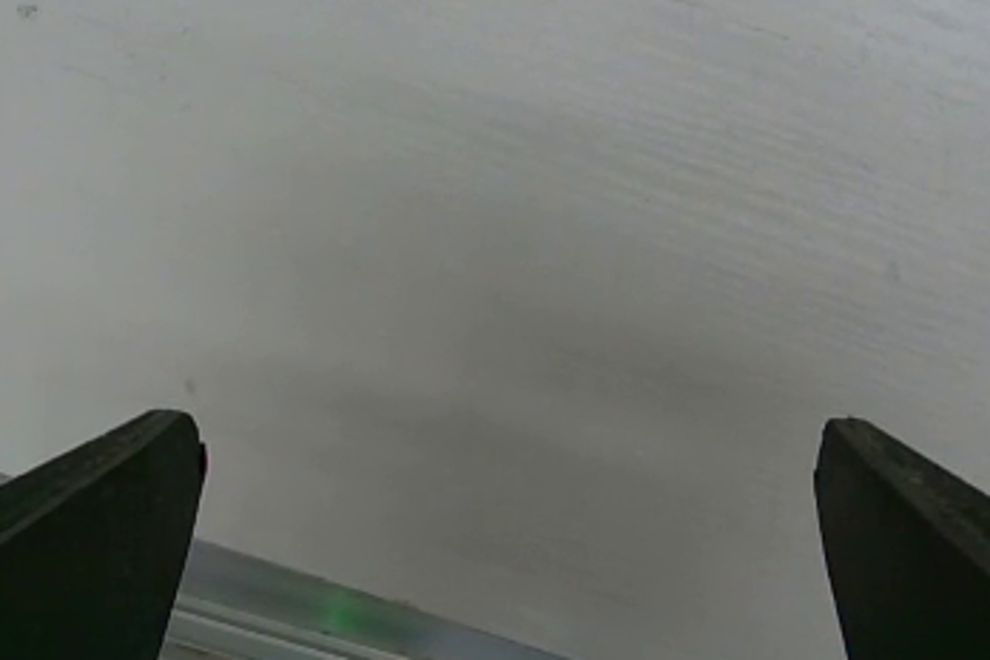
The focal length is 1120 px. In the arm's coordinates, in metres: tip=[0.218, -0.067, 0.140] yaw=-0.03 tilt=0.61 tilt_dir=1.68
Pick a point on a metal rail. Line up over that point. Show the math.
Metal rail: at (294, 658)
Going straight down, the gripper lands at: (580, 233)
Error right in the image ≈ -0.091 m
Error up in the image ≈ -0.142 m
Image right, in the arm's axes = (cos(yaw), sin(yaw)) = (cos(-0.03), sin(-0.03)) = (1.000, -0.030)
Image up, in the arm's axes = (-sin(yaw), cos(yaw)) = (0.030, 1.000)
Move = error right × image right + error up × image up = -0.091 × (1.000, -0.030) + (-0.142) × (0.030, 1.000) = (-0.095, -0.139) m
New position = tip + move = (0.218, -0.067) + (-0.095, -0.139) = (0.123, -0.206) m
Distance to move = √((-0.095)² + (-0.139)²) = 0.168 m
Lined up before moving (within 0.02 m)? 0.168 ≥ 0.02, so no
